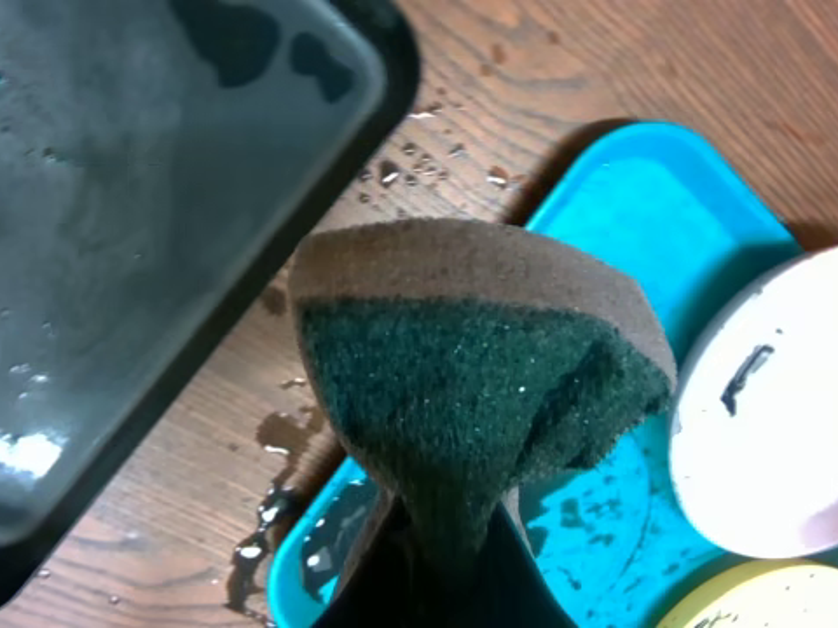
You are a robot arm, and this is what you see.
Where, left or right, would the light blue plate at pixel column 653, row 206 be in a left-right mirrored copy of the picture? left
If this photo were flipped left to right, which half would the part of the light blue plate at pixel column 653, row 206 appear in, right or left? left
